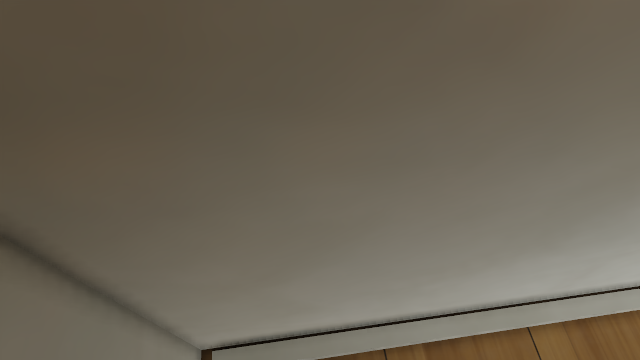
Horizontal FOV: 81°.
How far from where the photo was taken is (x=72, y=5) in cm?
20.2

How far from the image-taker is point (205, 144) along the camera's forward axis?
12.59 inches

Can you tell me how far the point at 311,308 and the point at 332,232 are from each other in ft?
1.56

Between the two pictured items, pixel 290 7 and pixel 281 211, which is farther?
pixel 281 211

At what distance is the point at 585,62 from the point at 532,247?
1.775 ft

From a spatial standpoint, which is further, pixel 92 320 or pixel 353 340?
pixel 353 340

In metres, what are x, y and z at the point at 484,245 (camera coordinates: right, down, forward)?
(0.300, 0.119, 0.686)

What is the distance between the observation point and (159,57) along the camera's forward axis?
0.24 m

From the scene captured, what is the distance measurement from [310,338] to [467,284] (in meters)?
0.53

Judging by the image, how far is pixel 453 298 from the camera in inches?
42.98

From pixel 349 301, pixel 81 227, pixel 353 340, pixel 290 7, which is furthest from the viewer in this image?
pixel 353 340

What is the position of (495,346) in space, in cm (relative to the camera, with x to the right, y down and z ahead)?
(59.8, 56.8, 128.4)

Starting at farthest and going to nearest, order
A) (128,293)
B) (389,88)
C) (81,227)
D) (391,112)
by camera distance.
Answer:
(128,293) > (81,227) > (391,112) > (389,88)

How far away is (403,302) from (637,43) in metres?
0.87

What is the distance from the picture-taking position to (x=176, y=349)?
974mm

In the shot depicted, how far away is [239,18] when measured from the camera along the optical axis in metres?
0.22

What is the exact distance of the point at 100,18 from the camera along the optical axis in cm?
21.0

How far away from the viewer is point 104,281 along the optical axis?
22.26 inches

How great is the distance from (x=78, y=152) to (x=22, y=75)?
83mm

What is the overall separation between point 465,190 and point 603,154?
15.9 centimetres

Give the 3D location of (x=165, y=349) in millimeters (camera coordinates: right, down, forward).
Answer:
(-365, 401, 890)

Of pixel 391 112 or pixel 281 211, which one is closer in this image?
pixel 391 112

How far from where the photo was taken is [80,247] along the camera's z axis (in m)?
0.46
